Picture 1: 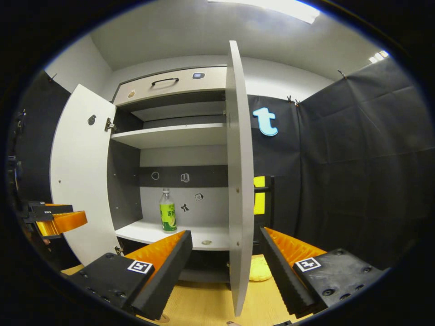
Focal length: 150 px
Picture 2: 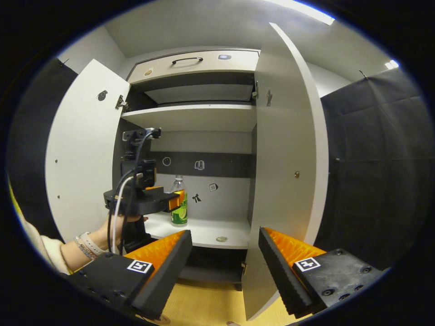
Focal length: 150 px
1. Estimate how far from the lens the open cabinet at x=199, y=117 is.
48.6 centimeters
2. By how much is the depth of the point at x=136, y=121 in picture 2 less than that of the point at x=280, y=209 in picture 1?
52.1 centimeters
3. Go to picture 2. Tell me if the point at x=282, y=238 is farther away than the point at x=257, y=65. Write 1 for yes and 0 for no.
0
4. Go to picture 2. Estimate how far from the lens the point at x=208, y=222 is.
54.9 centimeters
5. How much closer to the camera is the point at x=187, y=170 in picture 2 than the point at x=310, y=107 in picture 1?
34.2 centimeters
